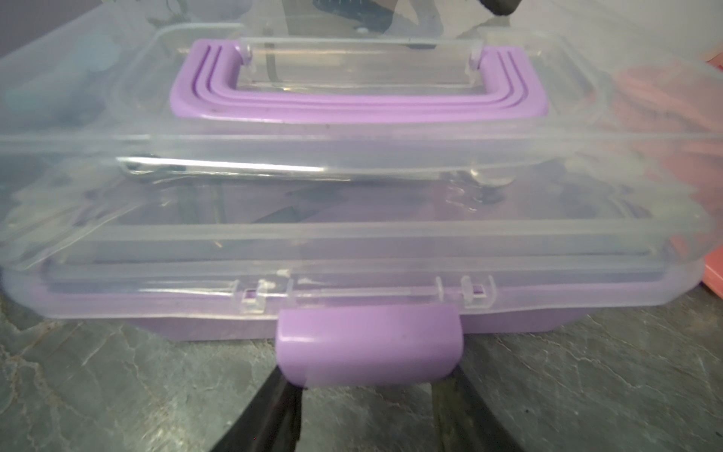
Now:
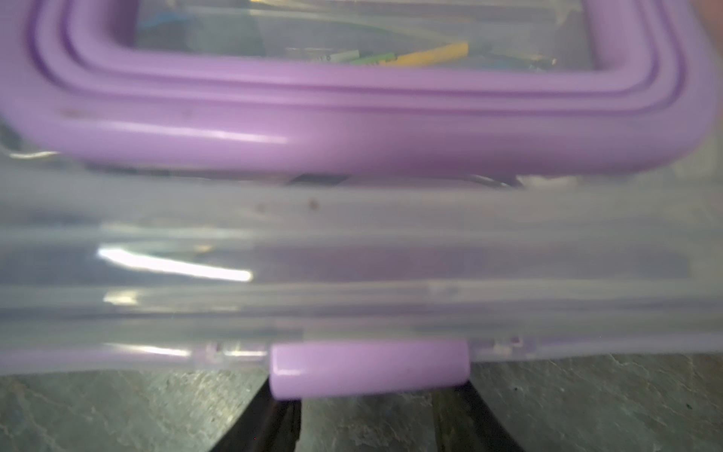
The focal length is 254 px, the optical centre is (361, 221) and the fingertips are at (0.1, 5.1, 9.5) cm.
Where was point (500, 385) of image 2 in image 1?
[510, 406]
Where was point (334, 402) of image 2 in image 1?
[343, 420]
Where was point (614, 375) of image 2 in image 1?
[628, 398]
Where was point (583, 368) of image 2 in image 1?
[594, 390]
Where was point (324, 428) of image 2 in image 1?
[334, 448]
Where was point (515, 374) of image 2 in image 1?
[525, 396]
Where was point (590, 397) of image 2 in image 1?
[606, 421]
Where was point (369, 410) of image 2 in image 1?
[379, 429]
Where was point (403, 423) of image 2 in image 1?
[413, 445]
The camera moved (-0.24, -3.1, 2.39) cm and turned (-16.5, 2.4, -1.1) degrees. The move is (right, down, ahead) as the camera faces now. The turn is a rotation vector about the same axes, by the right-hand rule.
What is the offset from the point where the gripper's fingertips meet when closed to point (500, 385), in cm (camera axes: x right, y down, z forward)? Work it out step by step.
In image 1: (510, 406)
Lens distortion: small
Without the rotation = (510, 406) rotated by (16.5, -2.4, 1.1) degrees = (474, 311)
Disparity in y = 311 - 385 = -74 px
Pixels from centre = 311 - 221 = 90 px
Depth = (focal length * move down - pixels from centre * move ahead) / disparity = (254 * (-3.1) - 90 * 2.39) / (-74) = (-787.4 - 215.1) / (-74) = -1002.5 / (-74) = 13.5 cm
Right of the camera ≈ 7.4 cm
Down from the camera ≈ 8.1 cm
From the fingertips = (right, down, depth) - fingertips = (7.4, 8.1, 13.5) - (0.1, 5.1, 9.5) = (7.3, 3.0, 4.0) cm
Between the fingers? no
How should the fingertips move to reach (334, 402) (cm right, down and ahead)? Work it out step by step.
In image 1: (343, 420)
Lens distortion: small
Without the rotation = (343, 420) rotated by (16.5, -2.4, 1.1) degrees = (333, 322)
Disparity in y = 322 - 402 = -80 px
Pixels from centre = 322 - 221 = 101 px
Depth = (focal length * move down - pixels from centre * move ahead) / disparity = (254 * (-3.1) - 101 * 2.39) / (-80) = (-787.4 - 241.39) / (-80) = -1028.79 / (-80) = 12.9 cm
Right of the camera ≈ -1.4 cm
Down from the camera ≈ 8.6 cm
From the fingertips = (right, down, depth) - fingertips = (-1.4, 8.6, 12.9) - (0.1, 5.1, 9.5) = (-1.5, 3.5, 3.4) cm
Between the fingers? no
